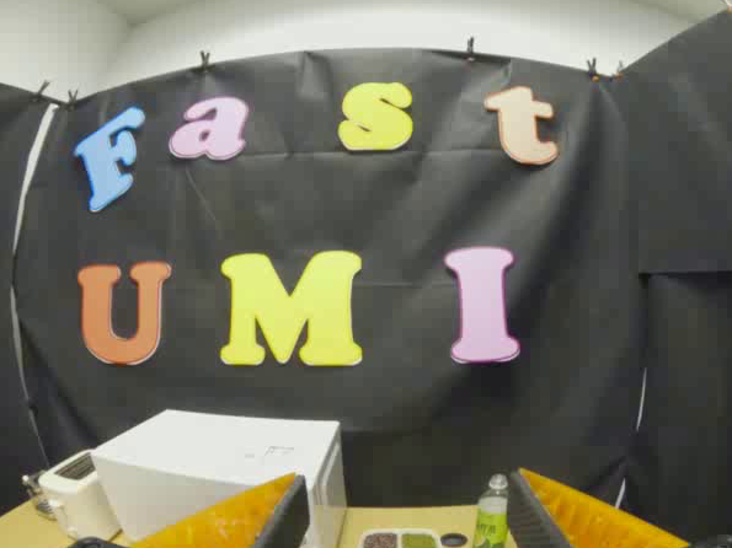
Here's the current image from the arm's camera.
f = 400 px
Could you estimate how far the green bottle at (490,520) is from the camera?
Depth: 18.8 inches.

How far back from the lens is the spot at pixel (131,293)?
I'd say 32.9 inches.

Does the spot at pixel (272,42) lie beyond 82 inches of the camera?
No

Depth reading at the spot at pixel (340,46)?
About 37.7 inches from the camera.

